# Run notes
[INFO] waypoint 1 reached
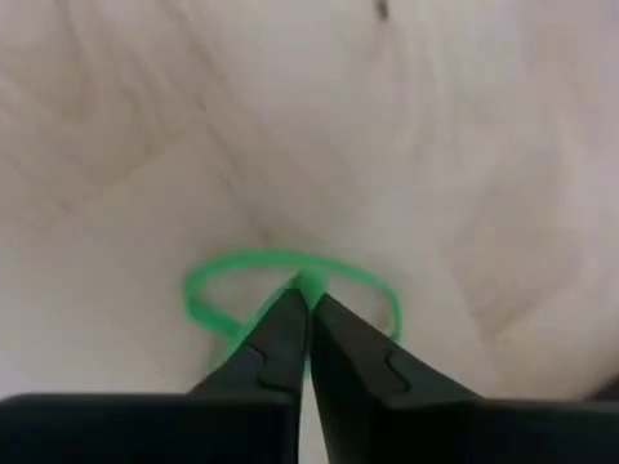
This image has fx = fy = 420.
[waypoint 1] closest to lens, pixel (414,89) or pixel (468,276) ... pixel (414,89)
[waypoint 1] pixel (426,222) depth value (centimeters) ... 13.4
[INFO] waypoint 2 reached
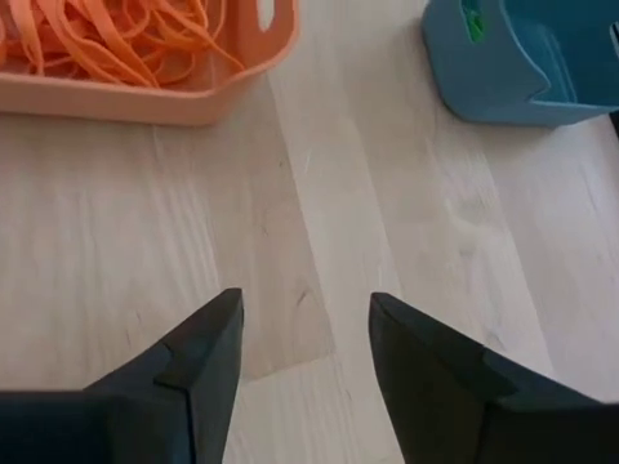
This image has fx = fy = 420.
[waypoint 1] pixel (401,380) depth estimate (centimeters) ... 6.3
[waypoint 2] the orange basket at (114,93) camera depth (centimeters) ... 13.7
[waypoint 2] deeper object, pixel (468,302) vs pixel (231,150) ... pixel (468,302)
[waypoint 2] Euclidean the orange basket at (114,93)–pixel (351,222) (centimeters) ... 12.5
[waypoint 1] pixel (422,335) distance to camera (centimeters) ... 15.0
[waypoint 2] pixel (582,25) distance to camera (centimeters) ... 32.0
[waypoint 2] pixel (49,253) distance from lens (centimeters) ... 14.8
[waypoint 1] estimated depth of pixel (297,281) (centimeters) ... 12.7
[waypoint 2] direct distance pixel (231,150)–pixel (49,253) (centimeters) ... 8.9
